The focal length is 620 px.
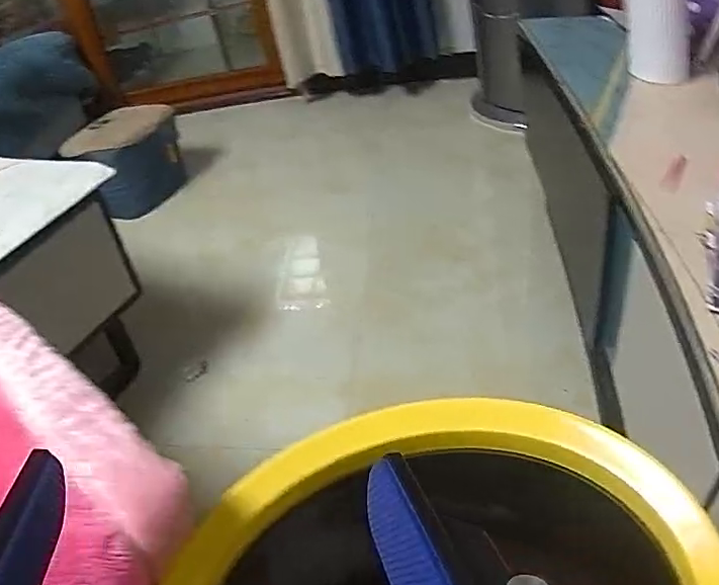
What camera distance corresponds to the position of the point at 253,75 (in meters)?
2.26

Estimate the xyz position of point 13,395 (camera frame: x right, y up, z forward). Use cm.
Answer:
(-19.2, -5.8, 30.6)

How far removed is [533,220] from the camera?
1.38 m

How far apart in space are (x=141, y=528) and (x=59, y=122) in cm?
217.3

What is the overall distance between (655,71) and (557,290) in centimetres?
48.3

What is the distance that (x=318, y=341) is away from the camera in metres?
1.16

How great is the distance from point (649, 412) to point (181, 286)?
1.05m

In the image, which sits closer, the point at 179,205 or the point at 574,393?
the point at 574,393

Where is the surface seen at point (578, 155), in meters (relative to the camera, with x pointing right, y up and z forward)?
(0.312, 0.187, 0.816)

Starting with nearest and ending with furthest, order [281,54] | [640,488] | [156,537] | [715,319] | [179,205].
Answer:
[156,537], [640,488], [715,319], [179,205], [281,54]

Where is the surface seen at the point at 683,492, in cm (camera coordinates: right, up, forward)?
(15.9, -9.0, 25.7)

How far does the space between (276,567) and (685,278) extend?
0.42 m

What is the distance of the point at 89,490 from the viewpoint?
25.1 centimetres

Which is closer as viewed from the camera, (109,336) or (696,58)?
(696,58)

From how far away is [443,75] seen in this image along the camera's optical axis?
2122 millimetres

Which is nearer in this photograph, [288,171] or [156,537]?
[156,537]

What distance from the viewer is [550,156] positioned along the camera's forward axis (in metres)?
1.05

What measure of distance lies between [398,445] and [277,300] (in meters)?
0.97

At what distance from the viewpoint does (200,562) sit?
0.897 feet

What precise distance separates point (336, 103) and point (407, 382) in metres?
1.31

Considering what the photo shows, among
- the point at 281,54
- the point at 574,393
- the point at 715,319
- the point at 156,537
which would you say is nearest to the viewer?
the point at 156,537

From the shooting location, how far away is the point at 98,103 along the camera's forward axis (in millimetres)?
2338

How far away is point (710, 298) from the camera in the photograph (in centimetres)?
46.9
